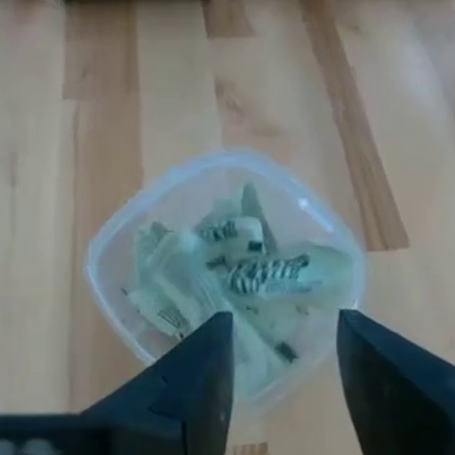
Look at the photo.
Prompt: How far to the left or right of where the gripper is pointing is the pale green Truvia sachet?
[A] 2 cm to the right [B] 2 cm to the left
Response: B

Prompt: How far ahead along the tool axis is the pale green Truvia sachet from the TCP?
[A] 2 cm [B] 11 cm [C] 5 cm [D] 1 cm
Response: C

